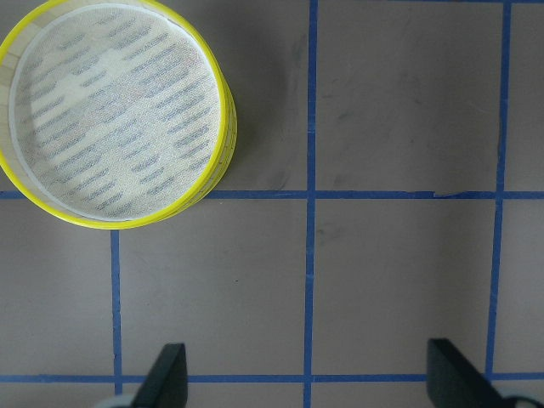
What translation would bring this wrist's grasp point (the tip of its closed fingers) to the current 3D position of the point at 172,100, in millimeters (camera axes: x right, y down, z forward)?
(-115, -160, 229)

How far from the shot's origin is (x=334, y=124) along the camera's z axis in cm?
47.9

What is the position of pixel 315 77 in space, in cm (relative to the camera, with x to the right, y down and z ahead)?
(4.6, -14.9, 47.3)

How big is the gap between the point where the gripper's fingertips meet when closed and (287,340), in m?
0.363

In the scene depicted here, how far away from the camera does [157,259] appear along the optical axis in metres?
0.490

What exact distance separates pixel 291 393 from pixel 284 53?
16.87 inches

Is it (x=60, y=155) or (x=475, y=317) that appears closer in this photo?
(x=60, y=155)

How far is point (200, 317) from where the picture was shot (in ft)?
1.634

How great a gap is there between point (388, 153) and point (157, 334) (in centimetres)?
36.9

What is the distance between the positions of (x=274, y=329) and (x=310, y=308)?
5.4 cm

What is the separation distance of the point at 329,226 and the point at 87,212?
0.897 feet

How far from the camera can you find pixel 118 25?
379 mm

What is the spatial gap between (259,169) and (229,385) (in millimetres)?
281

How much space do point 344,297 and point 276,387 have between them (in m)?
0.146

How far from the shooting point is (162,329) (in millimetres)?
499

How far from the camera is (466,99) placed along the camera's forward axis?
47.9 centimetres

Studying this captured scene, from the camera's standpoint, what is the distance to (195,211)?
48.6cm

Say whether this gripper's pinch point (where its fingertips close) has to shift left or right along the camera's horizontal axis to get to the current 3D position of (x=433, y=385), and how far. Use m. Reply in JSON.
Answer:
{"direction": "right", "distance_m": 0.045}

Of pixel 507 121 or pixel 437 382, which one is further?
pixel 507 121

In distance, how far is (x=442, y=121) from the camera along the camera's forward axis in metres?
0.481

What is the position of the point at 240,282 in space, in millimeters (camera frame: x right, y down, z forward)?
(-46, 102, 495)

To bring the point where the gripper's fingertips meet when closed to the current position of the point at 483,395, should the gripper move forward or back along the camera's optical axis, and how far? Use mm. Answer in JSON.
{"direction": "back", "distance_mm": 50}

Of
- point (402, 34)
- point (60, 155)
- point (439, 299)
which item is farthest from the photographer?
point (439, 299)

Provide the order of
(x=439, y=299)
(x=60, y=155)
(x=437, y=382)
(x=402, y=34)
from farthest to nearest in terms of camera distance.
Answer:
1. (x=439, y=299)
2. (x=402, y=34)
3. (x=60, y=155)
4. (x=437, y=382)

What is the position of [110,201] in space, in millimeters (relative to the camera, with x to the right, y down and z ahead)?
(-168, 0, 395)

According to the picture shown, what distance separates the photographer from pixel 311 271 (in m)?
0.495
